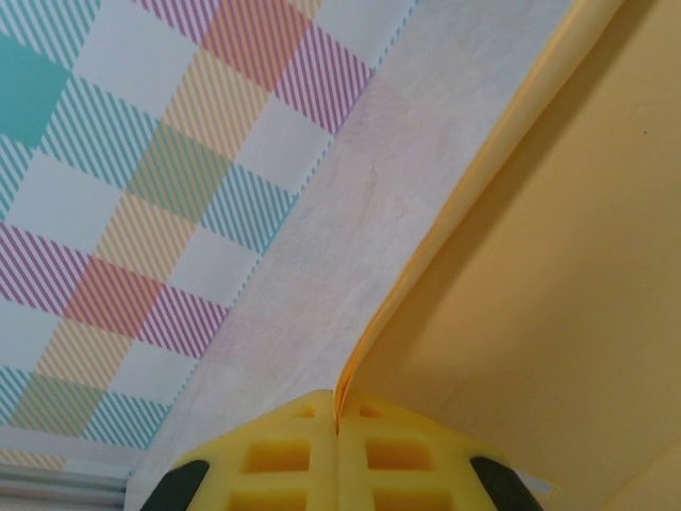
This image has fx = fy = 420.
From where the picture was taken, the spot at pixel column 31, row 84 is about 39.5cm away.
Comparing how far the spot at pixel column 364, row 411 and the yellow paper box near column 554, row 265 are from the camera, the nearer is the spot at pixel column 364, row 411.
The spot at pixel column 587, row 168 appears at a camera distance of 9.7cm.
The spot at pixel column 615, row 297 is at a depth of 11.7cm.
